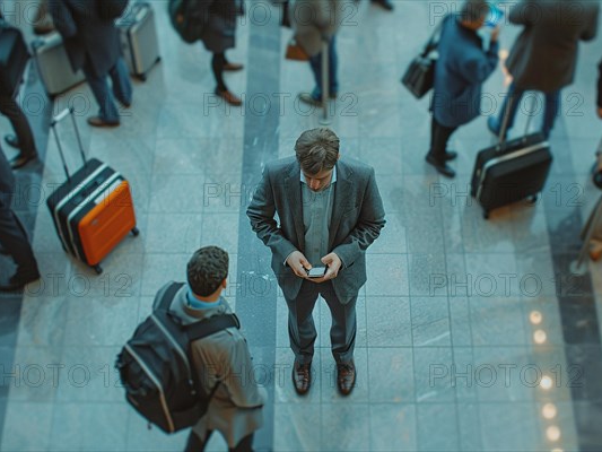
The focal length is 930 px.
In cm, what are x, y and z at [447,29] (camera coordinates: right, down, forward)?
(102, -136, 647)

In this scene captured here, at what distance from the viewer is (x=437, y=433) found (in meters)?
5.84

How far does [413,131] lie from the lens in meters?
7.34

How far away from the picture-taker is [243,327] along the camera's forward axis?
16.7 ft

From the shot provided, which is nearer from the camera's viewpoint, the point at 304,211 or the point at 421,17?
the point at 304,211

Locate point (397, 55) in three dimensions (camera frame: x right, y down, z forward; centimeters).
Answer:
(82, -145, 797)

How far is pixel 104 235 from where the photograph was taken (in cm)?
645

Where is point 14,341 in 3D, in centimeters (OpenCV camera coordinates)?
(-193, 78, 632)

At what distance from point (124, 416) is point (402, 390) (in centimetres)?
177

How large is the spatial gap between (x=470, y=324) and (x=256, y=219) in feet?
6.72

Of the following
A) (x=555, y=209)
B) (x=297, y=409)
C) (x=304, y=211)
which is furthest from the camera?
(x=555, y=209)

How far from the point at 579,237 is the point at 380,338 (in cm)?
218

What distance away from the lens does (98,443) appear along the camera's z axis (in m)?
5.80

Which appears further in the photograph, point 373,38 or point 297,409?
point 373,38

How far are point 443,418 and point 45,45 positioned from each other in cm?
419

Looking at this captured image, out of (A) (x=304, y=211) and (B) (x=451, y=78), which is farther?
(B) (x=451, y=78)

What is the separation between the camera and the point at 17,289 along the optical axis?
6.59 meters

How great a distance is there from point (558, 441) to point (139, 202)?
335 cm

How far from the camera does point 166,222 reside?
6698 millimetres

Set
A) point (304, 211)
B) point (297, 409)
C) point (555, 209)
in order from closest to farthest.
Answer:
1. point (304, 211)
2. point (297, 409)
3. point (555, 209)

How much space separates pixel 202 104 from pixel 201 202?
133cm

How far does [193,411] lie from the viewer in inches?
187

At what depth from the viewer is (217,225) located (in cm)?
575
